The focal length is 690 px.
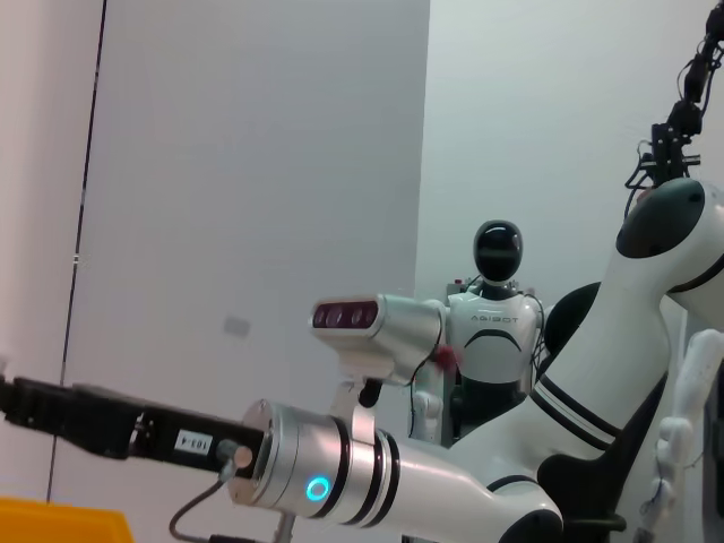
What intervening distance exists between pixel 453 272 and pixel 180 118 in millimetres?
1886

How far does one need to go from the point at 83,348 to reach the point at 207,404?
158 millimetres

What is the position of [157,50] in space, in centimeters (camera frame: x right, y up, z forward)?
(-23.1, 26.4, 81.8)

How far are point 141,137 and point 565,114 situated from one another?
209.6cm

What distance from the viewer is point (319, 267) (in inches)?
30.42

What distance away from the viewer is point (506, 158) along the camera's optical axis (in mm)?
2596

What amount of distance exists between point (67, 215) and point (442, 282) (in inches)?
76.14

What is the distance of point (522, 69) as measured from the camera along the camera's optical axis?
2.605 meters

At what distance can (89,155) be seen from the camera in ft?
2.661

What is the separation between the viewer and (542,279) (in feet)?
8.383

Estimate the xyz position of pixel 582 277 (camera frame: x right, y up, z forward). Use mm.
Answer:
(835, -12, 2543)

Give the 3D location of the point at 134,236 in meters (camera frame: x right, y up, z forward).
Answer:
(-0.253, 0.043, 0.796)

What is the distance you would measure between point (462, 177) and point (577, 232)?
471 millimetres

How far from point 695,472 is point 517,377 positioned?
0.682 meters

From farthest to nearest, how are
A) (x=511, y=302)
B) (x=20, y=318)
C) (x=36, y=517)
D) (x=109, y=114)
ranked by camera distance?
(x=511, y=302)
(x=109, y=114)
(x=20, y=318)
(x=36, y=517)

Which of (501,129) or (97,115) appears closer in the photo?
(97,115)

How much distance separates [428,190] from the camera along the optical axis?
263.3 centimetres

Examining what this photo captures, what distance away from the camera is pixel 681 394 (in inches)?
87.25

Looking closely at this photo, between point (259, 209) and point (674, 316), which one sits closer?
point (259, 209)

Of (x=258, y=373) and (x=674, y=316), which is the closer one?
(x=258, y=373)

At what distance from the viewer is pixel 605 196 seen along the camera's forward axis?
2.557 meters

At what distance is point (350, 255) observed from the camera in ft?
2.533

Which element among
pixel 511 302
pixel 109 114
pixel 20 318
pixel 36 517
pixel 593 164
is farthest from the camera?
pixel 593 164
